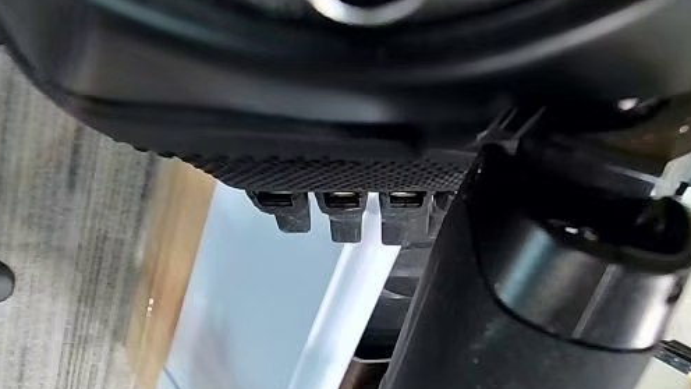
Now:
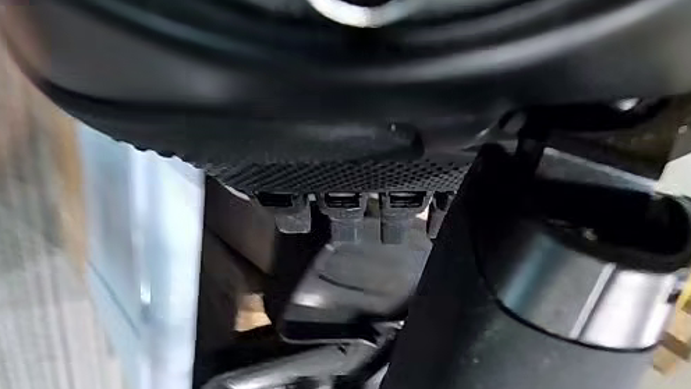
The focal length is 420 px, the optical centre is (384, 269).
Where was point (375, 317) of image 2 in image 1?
out of view
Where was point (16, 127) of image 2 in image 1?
[119, 242]
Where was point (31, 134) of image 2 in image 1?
[130, 248]
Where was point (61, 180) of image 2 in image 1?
[141, 286]
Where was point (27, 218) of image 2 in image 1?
[102, 315]
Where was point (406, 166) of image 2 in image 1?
on the gripper
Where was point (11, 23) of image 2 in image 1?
on the gripper
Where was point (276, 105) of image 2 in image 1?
on the gripper
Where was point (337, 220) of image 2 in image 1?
on the gripper
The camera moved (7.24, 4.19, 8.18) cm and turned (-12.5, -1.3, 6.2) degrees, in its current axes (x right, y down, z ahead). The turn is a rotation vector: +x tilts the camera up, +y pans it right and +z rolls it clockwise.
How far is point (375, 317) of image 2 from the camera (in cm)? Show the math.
Same point in image 1: out of view, so can't triangulate
Depth ≈ 42.0 cm
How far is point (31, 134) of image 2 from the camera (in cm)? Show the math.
Same point in image 1: (130, 248)
Lens distortion: small
With the camera's turn undone = (130, 248) rotated by (12.5, 1.3, -6.2) degrees = (130, 183)
Disparity in x = 130 - 31 = 99 px
Pixels from centre = 130 - 384 = -254 px
Depth = (focal length * move right - pixels from centre * move ahead) / disparity = (420 * 7.24 - (-254) * 8.18) / 99 = (3040.8 - (-2077.72)) / 99 = 5118.52 / 99 = 51.7 cm
